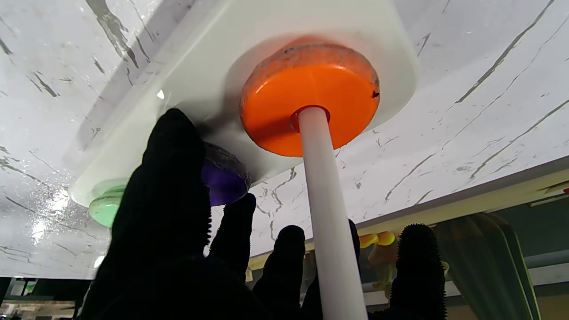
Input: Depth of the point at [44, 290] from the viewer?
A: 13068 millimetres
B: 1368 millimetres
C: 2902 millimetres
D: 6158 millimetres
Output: B
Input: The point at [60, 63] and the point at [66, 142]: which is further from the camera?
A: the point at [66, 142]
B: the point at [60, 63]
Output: A
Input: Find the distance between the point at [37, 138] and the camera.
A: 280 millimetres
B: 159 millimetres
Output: B
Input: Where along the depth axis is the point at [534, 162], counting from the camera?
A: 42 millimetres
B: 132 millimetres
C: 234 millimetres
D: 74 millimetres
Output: C
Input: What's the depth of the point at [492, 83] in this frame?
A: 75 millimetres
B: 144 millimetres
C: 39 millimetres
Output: B
